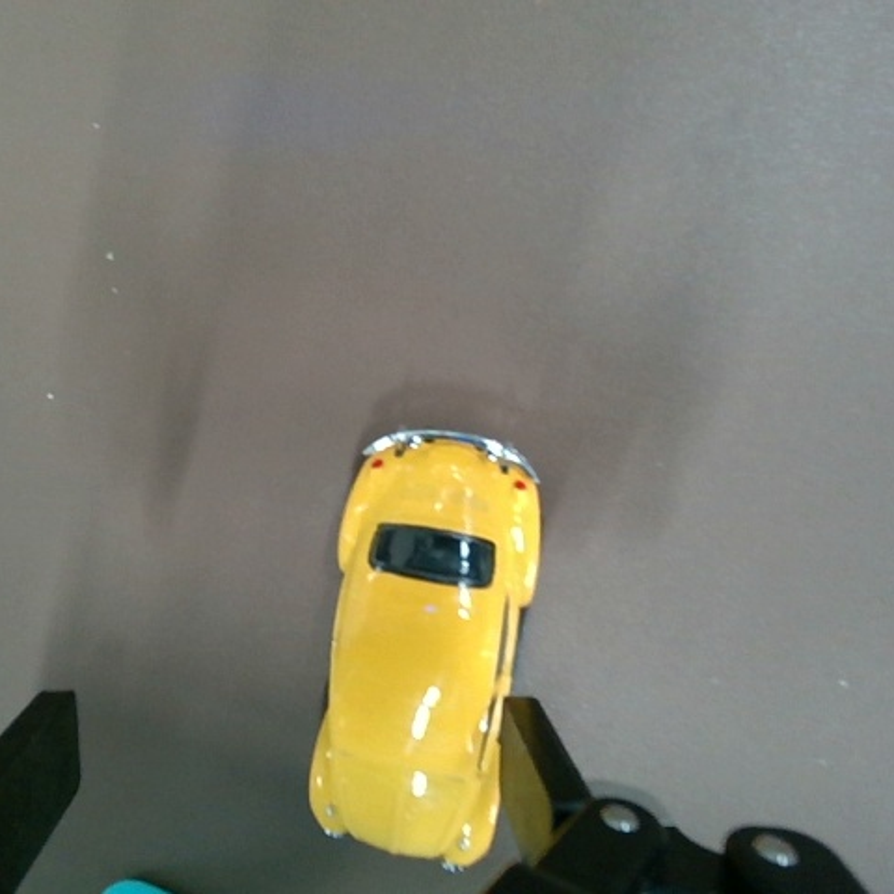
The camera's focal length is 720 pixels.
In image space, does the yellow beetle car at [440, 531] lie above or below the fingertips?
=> above
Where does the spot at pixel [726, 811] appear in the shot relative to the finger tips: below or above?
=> below
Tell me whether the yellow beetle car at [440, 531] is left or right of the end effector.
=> right
